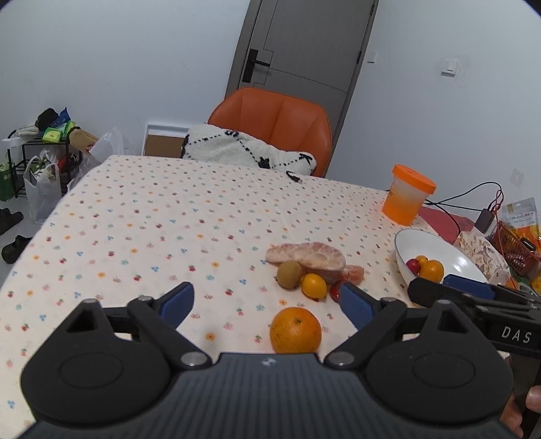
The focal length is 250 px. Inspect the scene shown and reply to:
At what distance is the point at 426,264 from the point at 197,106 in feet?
5.26

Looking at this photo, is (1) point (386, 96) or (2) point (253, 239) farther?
(1) point (386, 96)

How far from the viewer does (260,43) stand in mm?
1312

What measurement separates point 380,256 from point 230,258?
0.22 metres

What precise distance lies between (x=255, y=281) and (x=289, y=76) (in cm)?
163.9

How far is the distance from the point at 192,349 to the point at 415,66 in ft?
5.17

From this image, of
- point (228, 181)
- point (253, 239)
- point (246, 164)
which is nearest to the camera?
point (253, 239)

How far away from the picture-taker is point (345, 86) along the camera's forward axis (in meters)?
1.59

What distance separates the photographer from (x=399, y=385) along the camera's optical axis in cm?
4.5

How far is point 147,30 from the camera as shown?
1086 mm

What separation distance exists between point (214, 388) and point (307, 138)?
94.7 centimetres

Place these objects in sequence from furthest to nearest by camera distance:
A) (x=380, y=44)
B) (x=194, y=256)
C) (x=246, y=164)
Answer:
(x=380, y=44)
(x=246, y=164)
(x=194, y=256)

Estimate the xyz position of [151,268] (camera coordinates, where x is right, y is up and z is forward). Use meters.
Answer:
(-0.115, -0.043, 0.228)

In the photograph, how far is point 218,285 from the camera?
23.5 centimetres

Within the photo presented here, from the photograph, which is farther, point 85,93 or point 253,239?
point 85,93

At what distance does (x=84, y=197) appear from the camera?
0.945ft

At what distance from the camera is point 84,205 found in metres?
0.28

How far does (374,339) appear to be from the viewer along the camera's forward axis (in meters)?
0.07

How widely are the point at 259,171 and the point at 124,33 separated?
1.52m

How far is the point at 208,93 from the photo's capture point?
4.754 feet

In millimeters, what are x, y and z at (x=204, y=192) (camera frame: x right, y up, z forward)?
(-101, 51, 384)

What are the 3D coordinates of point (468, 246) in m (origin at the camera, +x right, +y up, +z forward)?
(0.420, -0.043, 0.404)

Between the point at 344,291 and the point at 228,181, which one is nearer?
the point at 344,291
